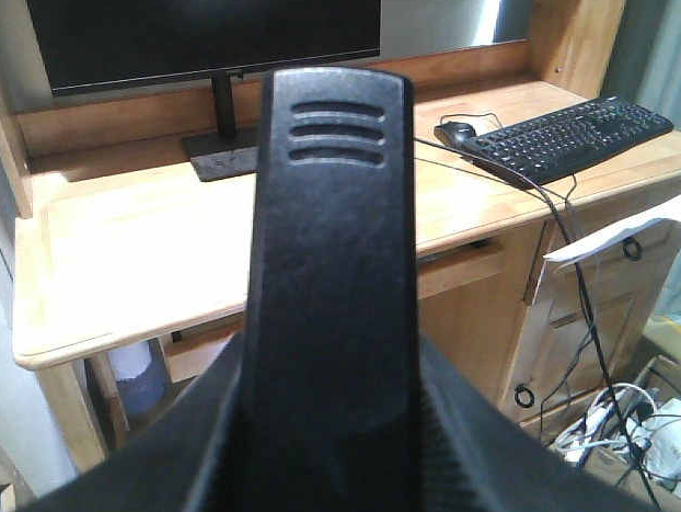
* **closest to lens, the stapler at 334,277 or the spot at 481,268:** the stapler at 334,277
* **depth reading for the spot at 251,211:** 74.3 cm
* **the spot at 389,152 distance from the spot at 636,101:** 163.0 cm
